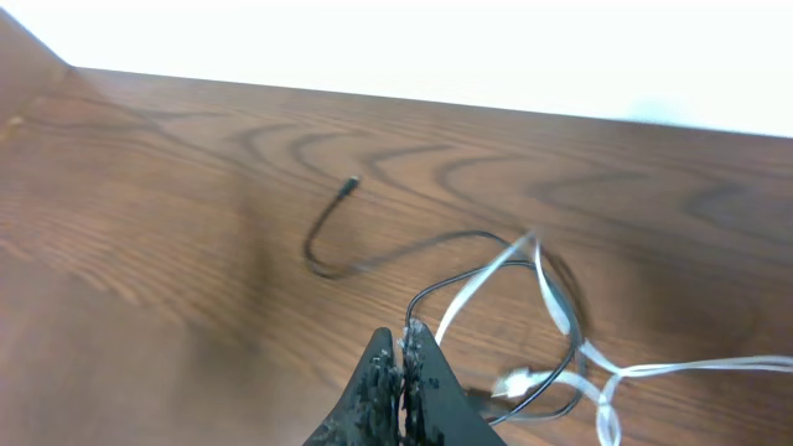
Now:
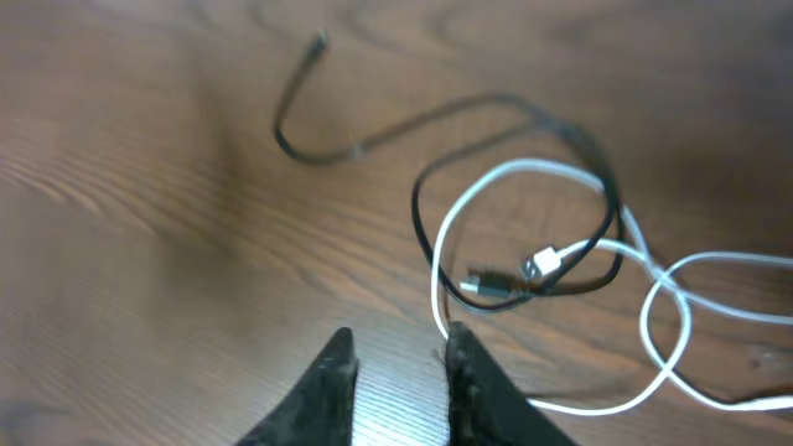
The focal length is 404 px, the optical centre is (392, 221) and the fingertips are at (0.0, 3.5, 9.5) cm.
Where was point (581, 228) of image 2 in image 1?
[553, 349]
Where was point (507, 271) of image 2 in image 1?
[492, 382]
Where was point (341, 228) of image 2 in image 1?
[353, 333]
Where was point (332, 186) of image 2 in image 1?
[347, 297]
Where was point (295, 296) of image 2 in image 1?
[307, 391]
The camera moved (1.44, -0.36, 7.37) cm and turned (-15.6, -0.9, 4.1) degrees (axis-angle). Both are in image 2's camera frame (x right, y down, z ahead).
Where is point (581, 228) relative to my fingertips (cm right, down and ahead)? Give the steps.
In image 1: (553, 349)
Lens distortion: small
Without the rotation = (553, 349) rotated by (15.6, 0.9, -4.1) degrees = (558, 224)
Parallax in x = 558 − 581 = -23 px
Pixels from centre = 558 − 392 = 166 px
Depth = (focal length × move right − pixels from centre × move ahead) / parallax = (404 × 1.44 − 166 × 7.37) / (-23) = (581.76 − 1223.42) / (-23) = -641.66 / (-23) = 27.9 cm
Right of the camera = (x − centre x) × depth / focal length = (581 − 392) × 27.9 / 404 = 13.1 cm
Down from the camera = (y − centre y) × depth / focal length = (228 − 221) × 27.9 / 404 = 0.5 cm
From the fingertips = (right, down, depth) − fingertips = (13.1, 0.5, 27.9) − (0.0, 3.5, 9.5) = (13.1, -3.0, 18.4) cm
Between the fingers? no
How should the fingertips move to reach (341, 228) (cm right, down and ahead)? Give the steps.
In image 1: (353, 333)
Lens distortion: small
Without the rotation = (353, 333) rotated by (15.6, 0.9, -4.1) degrees = (365, 222)
Parallax in x = 365 − 341 = 24 px
Pixels from centre = 365 − 392 = -27 px
Depth = (focal length × move right − pixels from centre × move ahead) / parallax = (404 × 1.44 − (-27) × 7.37) / 24 = (581.76 − (-198.99)) / 24 = 780.75 / 24 = 32.5 cm
Right of the camera = (x − centre x) × depth / focal length = (341 − 392) × 32.5 / 404 = -4.1 cm
Down from the camera = (y − centre y) × depth / focal length = (228 − 221) × 32.5 / 404 = 0.6 cm
From the fingertips = (right, down, depth) − fingertips = (-4.1, 0.6, 32.5) − (0.0, 3.5, 9.5) = (-4.1, -2.9, 23.0) cm
Between the fingers? no
